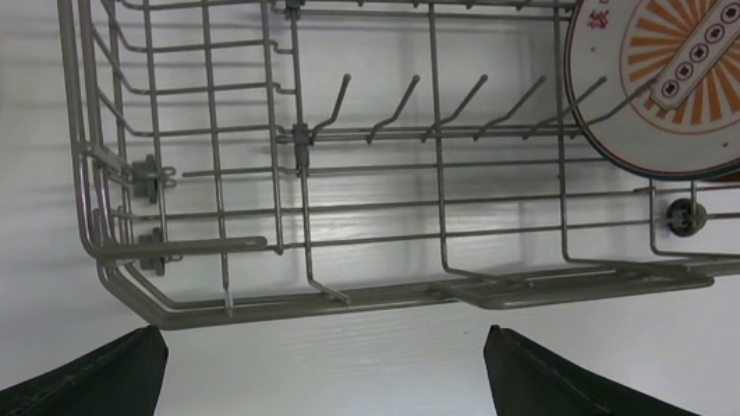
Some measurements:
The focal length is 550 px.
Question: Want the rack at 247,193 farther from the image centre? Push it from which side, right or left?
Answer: right

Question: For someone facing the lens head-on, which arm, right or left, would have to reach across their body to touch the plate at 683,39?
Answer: right

